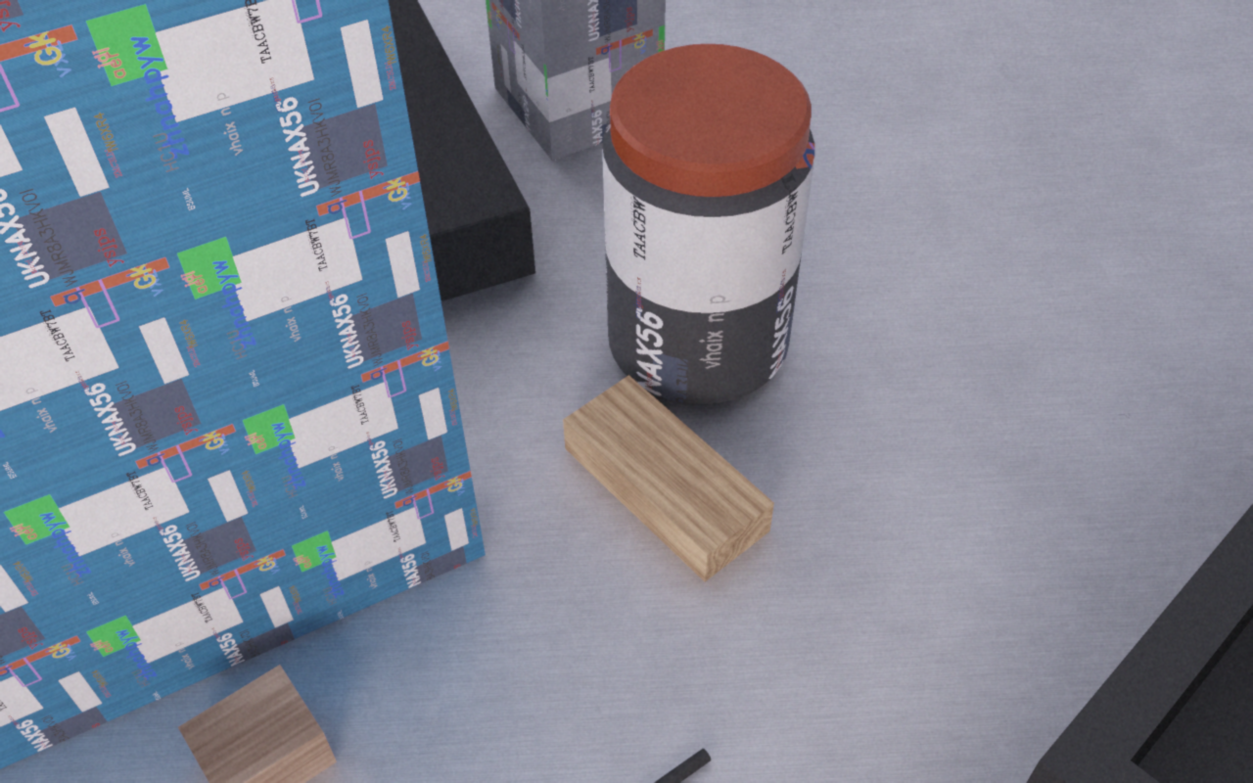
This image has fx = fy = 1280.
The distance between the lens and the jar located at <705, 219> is 45.2 centimeters.
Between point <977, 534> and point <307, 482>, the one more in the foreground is point <307, 482>.
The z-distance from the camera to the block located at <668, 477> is 49.2 centimeters.
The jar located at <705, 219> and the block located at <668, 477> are 10.3 centimeters apart.
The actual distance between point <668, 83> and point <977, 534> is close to 21.0 centimeters.
